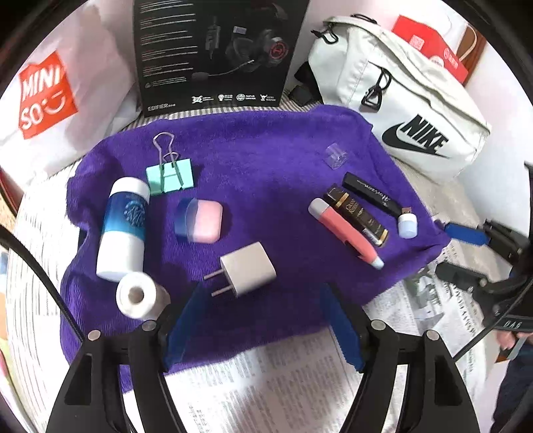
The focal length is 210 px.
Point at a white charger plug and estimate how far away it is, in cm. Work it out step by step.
Location: (248, 275)
Edge pixels: (230, 252), (247, 292)
Size in pixels = √((247 − 230)² + (292 − 252)²) = 43 px
Physical size ≈ 2.7 cm
Distance from the camera = focal length × physical size / size in pixels = 210 × 2.7 / 43 = 13.2 cm
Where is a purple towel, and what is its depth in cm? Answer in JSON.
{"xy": [266, 147], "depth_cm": 21.8}
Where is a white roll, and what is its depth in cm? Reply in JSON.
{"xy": [138, 295], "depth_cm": 10.4}
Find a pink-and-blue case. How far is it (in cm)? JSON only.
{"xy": [200, 220], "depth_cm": 14.4}
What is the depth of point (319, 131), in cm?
23.2
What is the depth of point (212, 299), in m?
0.137
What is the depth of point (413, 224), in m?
0.180
